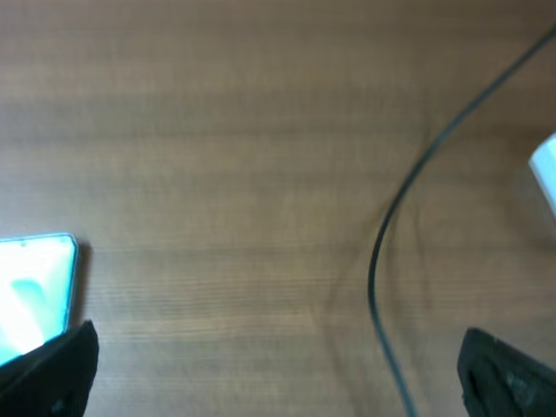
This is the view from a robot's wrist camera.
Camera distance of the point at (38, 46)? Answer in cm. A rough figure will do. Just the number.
35
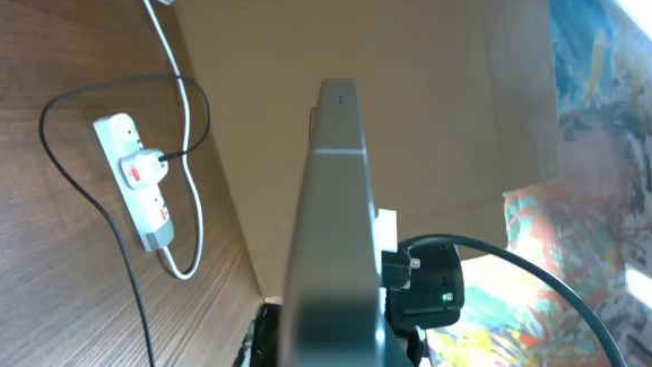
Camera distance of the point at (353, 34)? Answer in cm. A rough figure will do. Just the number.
78
